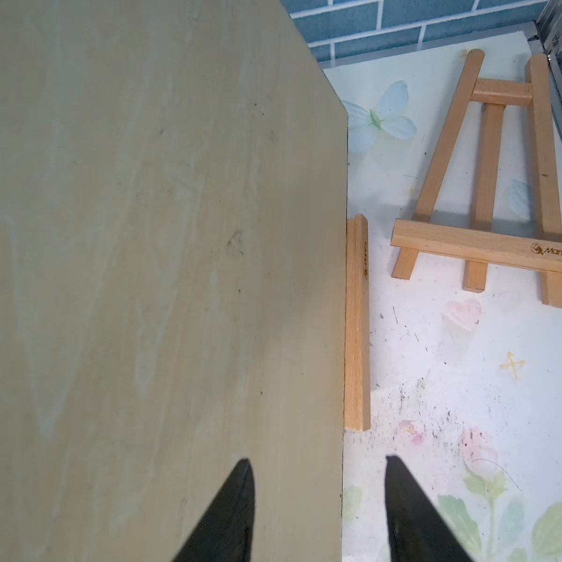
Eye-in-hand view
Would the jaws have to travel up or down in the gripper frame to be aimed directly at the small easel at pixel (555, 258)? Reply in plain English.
Shift down.
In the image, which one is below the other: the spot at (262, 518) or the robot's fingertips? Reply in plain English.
In the image, the spot at (262, 518) is below the robot's fingertips.
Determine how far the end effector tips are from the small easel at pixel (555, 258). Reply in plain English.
32.5 centimetres from the fingertips.
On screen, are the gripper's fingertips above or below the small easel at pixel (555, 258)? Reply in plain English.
In the photo, the gripper's fingertips are below the small easel at pixel (555, 258).
